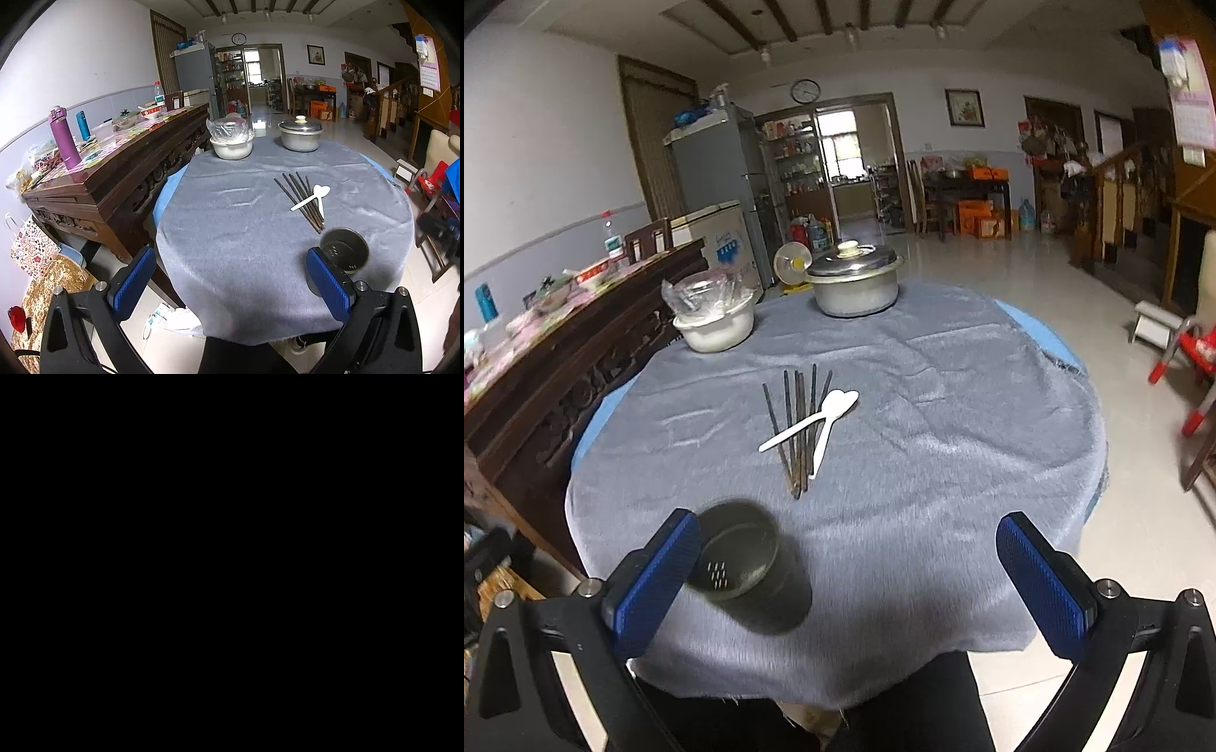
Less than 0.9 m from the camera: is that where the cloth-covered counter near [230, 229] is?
yes
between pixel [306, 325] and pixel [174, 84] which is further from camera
pixel [174, 84]
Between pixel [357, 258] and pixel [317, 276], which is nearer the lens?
pixel [317, 276]
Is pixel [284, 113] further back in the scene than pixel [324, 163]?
yes
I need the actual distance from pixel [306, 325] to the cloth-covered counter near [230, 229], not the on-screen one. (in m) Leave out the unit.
0.265
